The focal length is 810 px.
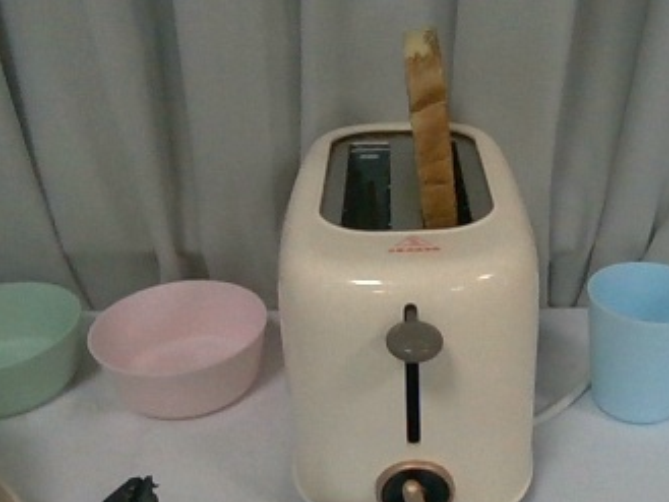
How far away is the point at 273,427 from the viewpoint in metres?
0.510

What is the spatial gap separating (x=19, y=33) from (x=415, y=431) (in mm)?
355

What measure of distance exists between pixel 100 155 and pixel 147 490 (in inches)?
19.60

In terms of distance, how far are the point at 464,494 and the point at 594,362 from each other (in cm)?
14.6

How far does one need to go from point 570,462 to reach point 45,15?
420 millimetres

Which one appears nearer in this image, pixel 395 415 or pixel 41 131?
pixel 395 415

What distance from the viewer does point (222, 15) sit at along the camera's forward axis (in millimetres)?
495

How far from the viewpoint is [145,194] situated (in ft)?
1.851

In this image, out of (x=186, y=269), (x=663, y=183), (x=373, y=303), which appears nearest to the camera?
(x=373, y=303)

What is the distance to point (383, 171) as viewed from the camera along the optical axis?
1.612 ft

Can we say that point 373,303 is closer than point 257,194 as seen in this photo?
Yes

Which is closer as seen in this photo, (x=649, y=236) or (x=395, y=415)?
(x=395, y=415)

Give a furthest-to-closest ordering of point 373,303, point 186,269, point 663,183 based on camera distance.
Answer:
1. point 186,269
2. point 663,183
3. point 373,303

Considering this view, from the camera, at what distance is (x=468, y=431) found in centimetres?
38.4

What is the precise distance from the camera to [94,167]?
57.1cm

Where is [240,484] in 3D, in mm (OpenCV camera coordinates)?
(-54, 137, 469)

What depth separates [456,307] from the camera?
0.358m

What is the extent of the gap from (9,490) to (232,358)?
5.72 inches

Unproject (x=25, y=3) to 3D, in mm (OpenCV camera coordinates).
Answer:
(-188, -151, 517)

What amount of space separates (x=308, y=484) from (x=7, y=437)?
0.716ft

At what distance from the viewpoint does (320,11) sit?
1.603 feet

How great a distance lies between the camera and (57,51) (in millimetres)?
531

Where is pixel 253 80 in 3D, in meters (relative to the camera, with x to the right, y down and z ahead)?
(-0.050, -0.106, 0.516)
